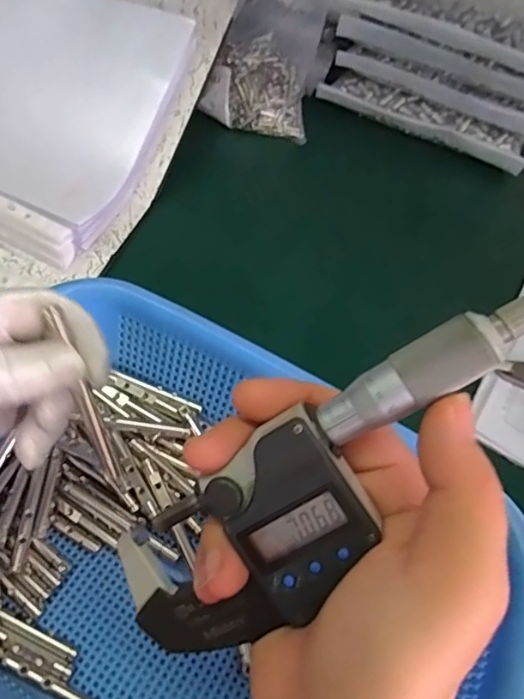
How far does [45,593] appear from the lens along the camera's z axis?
27.6cm

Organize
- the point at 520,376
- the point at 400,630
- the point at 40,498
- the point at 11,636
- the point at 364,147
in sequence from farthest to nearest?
1. the point at 364,147
2. the point at 520,376
3. the point at 40,498
4. the point at 11,636
5. the point at 400,630

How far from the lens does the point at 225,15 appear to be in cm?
47.3

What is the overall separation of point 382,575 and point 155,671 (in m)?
0.176

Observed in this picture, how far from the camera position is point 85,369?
0.690 ft

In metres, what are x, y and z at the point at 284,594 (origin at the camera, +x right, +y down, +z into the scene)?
(0.006, 0.076, 0.173)

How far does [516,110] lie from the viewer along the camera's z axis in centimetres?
50.3

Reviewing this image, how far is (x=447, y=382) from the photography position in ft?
0.545

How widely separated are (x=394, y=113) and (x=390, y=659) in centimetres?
49.7

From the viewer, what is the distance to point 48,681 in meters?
0.253

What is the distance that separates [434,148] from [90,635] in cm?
49.5

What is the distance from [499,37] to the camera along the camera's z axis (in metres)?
0.462

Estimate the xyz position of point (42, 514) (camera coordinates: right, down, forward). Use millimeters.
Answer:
(-120, 90, 291)

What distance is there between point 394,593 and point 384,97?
49.4 centimetres

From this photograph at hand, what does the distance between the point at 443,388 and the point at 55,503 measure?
22.4cm

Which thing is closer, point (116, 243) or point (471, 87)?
point (116, 243)

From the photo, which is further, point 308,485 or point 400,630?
point 308,485

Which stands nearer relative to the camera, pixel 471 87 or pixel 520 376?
pixel 520 376

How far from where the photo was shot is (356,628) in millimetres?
149

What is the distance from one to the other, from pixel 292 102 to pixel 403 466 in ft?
1.402

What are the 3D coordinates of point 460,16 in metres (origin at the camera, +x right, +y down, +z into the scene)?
(0.151, -0.257, 0.463)

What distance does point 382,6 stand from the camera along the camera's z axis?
476 mm

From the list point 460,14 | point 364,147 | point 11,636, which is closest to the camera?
point 11,636
